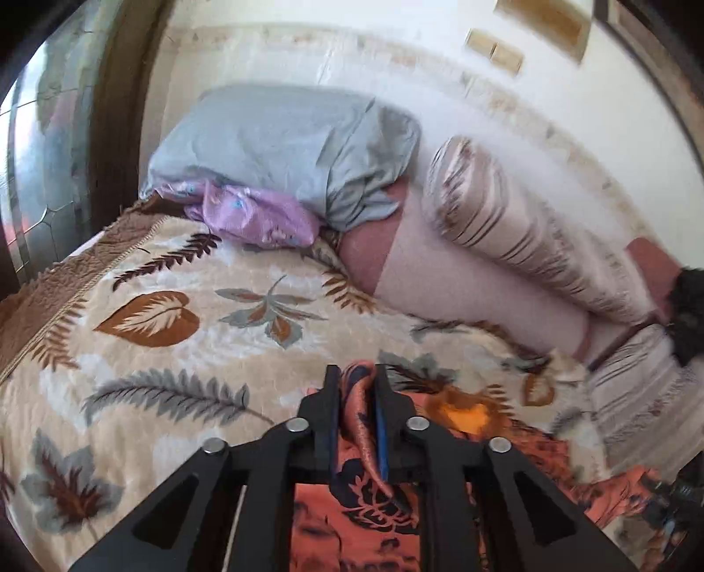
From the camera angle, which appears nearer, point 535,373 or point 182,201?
point 182,201

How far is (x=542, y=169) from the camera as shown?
58.1 cm

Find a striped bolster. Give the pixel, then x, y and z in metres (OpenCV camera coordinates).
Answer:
(519, 229), at (0.291, -0.125, 0.388)

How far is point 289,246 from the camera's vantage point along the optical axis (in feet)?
1.586

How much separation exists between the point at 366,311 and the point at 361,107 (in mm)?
489

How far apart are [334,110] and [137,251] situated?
20.51 inches

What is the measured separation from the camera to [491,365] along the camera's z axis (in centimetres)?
48.9

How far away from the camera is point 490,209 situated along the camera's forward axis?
38.5cm

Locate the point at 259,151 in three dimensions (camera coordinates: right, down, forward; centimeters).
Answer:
(-19.1, -31.4, 47.8)

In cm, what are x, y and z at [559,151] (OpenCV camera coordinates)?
(62.9, -45.3, 53.4)

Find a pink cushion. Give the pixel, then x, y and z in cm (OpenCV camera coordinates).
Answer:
(462, 286), at (23.1, -3.1, 52.6)

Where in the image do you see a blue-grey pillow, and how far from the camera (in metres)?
[282, 141], 0.485 metres

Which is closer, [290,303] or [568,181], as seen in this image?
[290,303]

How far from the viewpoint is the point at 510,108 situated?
510 mm

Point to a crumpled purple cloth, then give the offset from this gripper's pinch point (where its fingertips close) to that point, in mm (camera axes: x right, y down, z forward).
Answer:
[255,216], offset (-161, -180, 292)

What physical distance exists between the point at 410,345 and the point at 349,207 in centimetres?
28.3

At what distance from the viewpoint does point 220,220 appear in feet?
1.359

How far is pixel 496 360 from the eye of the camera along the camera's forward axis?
508 mm

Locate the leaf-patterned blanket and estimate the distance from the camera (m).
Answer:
[176,361], 0.280 m

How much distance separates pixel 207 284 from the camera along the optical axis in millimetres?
391

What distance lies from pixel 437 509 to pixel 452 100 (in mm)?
808

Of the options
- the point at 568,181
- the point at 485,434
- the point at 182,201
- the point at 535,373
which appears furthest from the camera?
the point at 568,181
